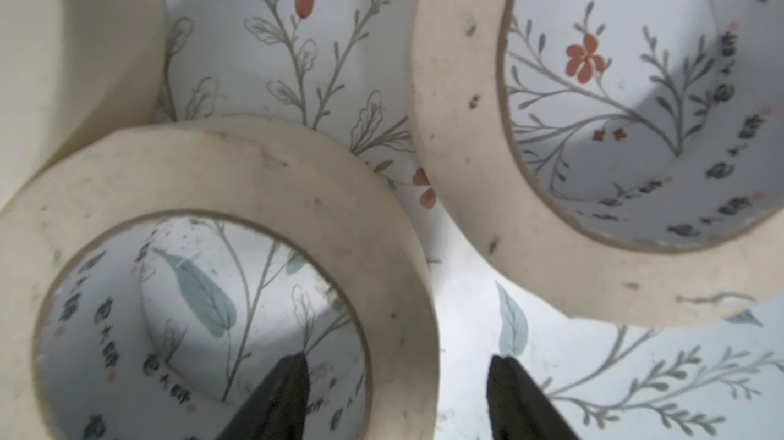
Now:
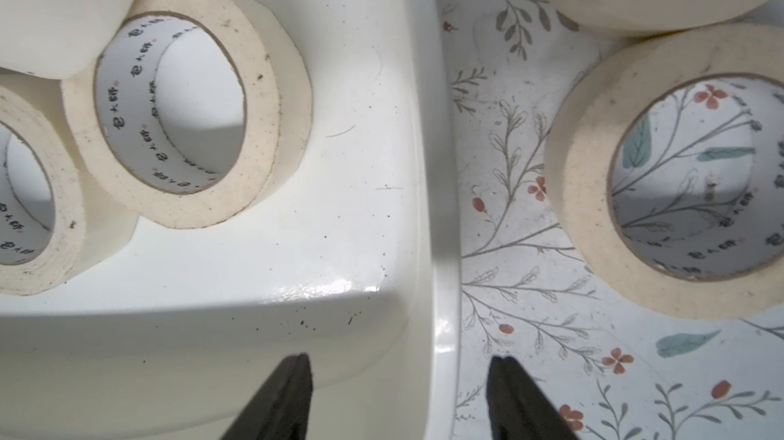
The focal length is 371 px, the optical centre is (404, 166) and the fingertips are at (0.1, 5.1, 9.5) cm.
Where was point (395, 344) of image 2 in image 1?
out of view
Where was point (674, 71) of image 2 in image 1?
[21, 285]
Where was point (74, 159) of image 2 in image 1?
out of view
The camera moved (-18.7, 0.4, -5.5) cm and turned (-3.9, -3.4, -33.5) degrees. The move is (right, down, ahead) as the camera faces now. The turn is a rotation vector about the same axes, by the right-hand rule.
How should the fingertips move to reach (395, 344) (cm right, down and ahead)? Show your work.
Same point in image 1: out of view, so can't triangulate
Depth by eye ≈ 20.4 cm
Right of the camera ≈ -0.5 cm
Down from the camera ≈ 9.1 cm
Offset = (right, down, depth) - fingertips = (-0.5, 9.1, 20.4) - (0.1, 5.1, 9.5) = (-0.6, 4.0, 10.9) cm
Would the fingertips close on that exact spot? no
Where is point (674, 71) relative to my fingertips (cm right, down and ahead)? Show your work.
Same point in image 1: (21, 285)
Lens distortion: small
With the camera's turn undone = (21, 285) rotated by (3.9, 3.4, 33.5) degrees = (68, 43)
Disparity in x = 68 - 674 = -606 px
Pixels from centre = 68 - 404 = -336 px
Depth = (focal length × move right - pixels from centre × move ahead) / disparity = (371 × (-18.7) - (-336) × (-5.5)) / (-606) = (-6937.7 - 1848) / (-606) = -8785.7 / (-606) = 14.5 cm
Right of the camera ≈ 10.6 cm
Down from the camera ≈ -3.5 cm
Offset = (right, down, depth) - fingertips = (10.6, -3.5, 14.5) - (0.1, 5.1, 9.5) = (10.5, -8.6, 5.0) cm
Would the fingertips close on that exact spot? no
